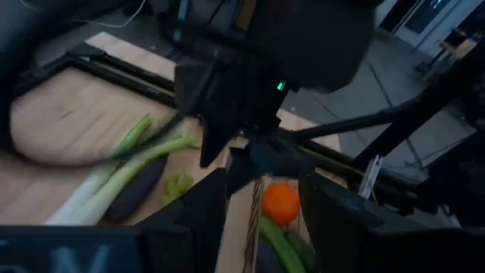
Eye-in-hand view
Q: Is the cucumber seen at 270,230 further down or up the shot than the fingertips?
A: In the shot, the cucumber seen at 270,230 appears further down.
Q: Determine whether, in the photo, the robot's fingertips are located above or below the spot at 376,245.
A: In the photo, the robot's fingertips are above the spot at 376,245.
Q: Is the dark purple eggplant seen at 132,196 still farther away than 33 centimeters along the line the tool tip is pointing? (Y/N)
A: N
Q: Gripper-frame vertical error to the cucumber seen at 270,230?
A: It's 9.3 inches down in the gripper's frame.
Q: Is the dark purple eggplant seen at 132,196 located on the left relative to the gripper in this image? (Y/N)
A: Y
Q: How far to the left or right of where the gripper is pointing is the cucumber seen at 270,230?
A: Approximately 1.3 inches to the right.
